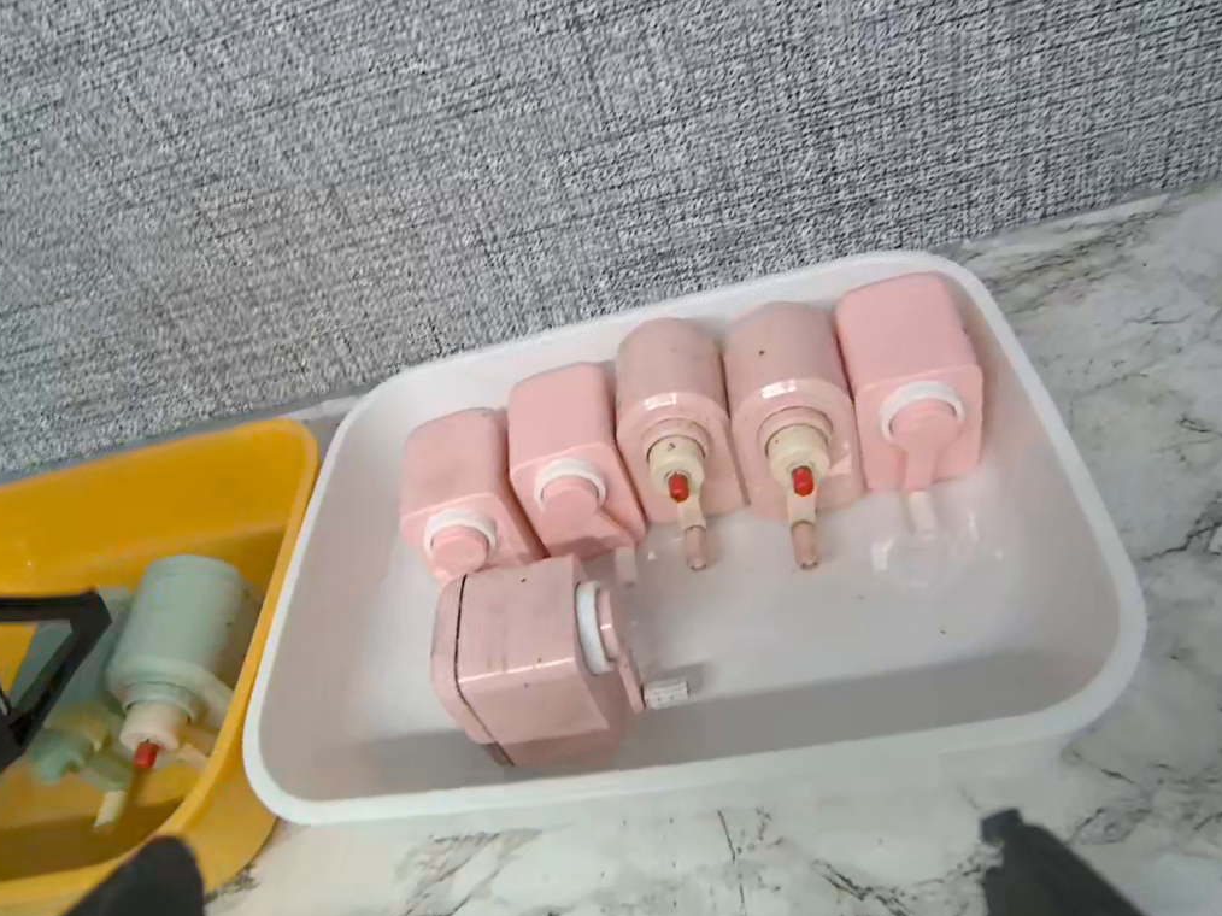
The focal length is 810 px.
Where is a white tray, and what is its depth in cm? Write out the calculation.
Position in the image: (912, 652)
Edge pixels: (286, 583), (1099, 497)
Apparent span = sqrt((1099 - 286)**2 + (583 - 497)**2) = 818 px
Physical span ~ 35.7 cm
Depth = focal length * physical span / apparent span = 810 * 35.7 / 818 = 35.4 cm
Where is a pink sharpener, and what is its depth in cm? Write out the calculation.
Position in the image: (535, 673)
Edge pixels: (432, 686), (625, 649)
Apparent span = sqrt((625 - 432)**2 + (686 - 649)**2) = 197 px
Physical span ~ 7.9 cm
Depth = focal length * physical span / apparent span = 810 * 7.9 / 197 = 32.5 cm
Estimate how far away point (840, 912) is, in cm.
30.2
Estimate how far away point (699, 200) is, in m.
0.544
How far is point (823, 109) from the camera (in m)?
0.503
